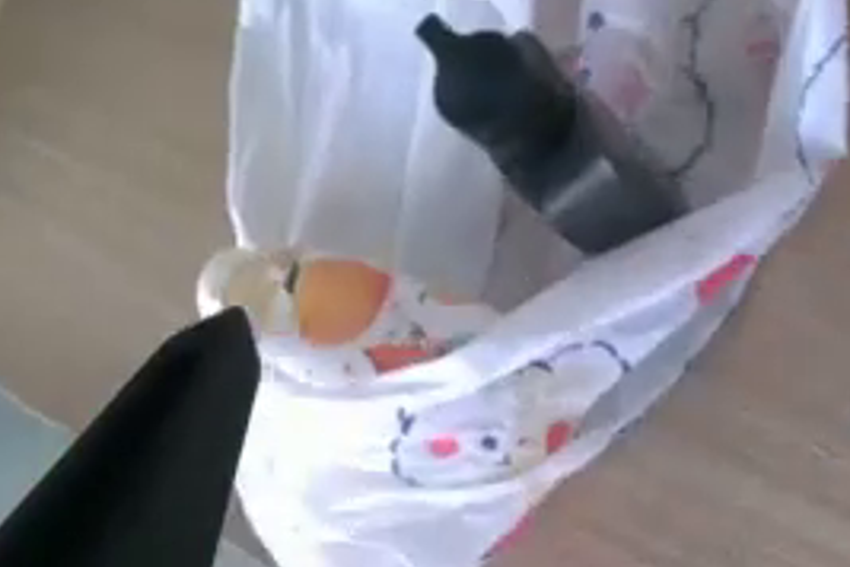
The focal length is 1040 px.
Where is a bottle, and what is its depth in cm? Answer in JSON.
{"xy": [584, 173], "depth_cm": 34.6}
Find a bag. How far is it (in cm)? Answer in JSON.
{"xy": [469, 351], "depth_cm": 33.5}
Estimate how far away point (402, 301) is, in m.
0.405
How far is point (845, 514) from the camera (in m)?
0.372
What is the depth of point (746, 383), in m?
0.394
